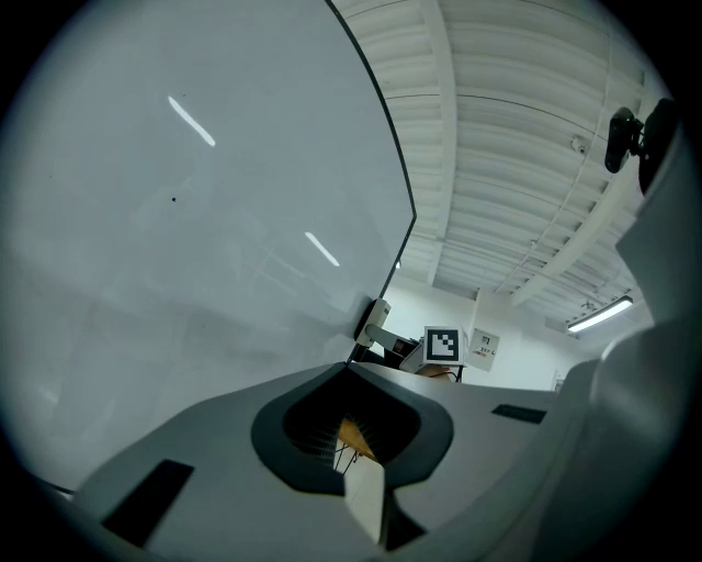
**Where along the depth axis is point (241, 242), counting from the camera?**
approximately 15.1 centimetres

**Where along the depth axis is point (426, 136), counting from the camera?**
approximately 112.5 centimetres

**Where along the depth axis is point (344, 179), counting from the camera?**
approximately 23.9 centimetres

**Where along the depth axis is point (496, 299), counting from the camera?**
approximately 240.5 centimetres

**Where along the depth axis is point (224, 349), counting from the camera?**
approximately 15.4 centimetres

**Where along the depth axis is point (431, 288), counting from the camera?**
approximately 305.6 centimetres

